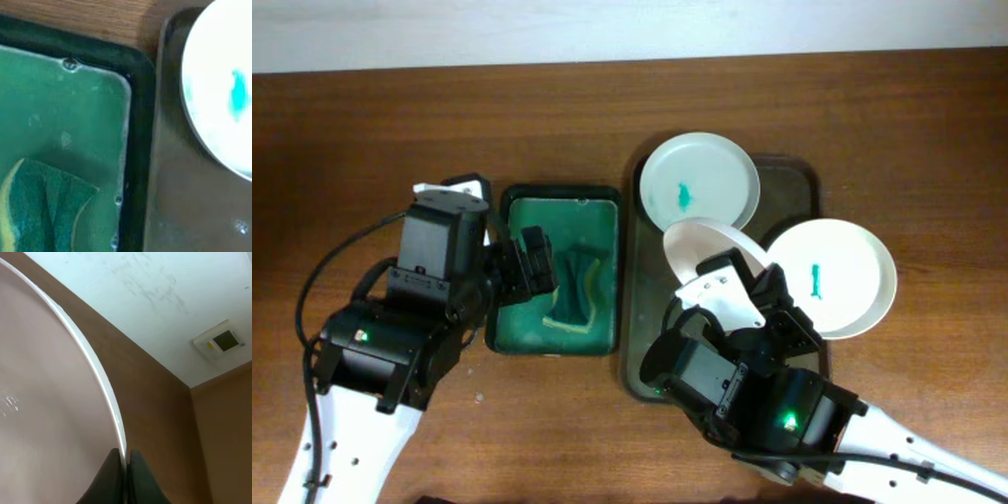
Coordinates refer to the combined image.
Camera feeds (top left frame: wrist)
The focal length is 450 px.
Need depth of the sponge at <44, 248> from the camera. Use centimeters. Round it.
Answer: 31 centimeters from the camera.
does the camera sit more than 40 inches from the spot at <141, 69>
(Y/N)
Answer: N
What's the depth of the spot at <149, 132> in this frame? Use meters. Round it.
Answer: 0.39 meters or so.
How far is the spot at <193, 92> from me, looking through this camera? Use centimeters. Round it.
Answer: Around 43 centimeters.
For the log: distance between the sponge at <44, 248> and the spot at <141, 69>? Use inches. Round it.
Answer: It comes to 7 inches.
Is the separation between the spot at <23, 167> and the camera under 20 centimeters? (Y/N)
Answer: N
